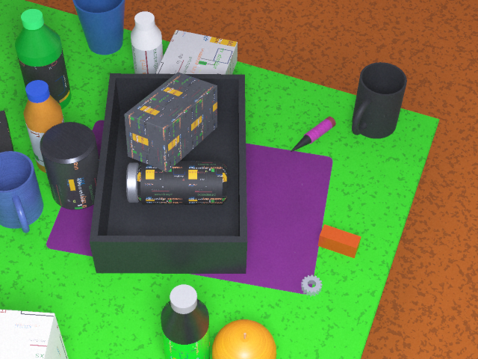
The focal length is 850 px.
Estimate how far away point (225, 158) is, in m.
1.26
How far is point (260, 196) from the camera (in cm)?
122.1
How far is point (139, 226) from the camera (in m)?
1.18
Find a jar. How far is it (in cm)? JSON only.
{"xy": [178, 184], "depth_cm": 116.1}
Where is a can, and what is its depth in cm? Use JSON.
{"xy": [71, 164], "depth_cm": 111.8}
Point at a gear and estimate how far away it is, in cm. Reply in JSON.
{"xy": [311, 289], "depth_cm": 111.6}
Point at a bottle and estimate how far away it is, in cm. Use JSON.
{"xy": [42, 56], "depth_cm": 122.5}
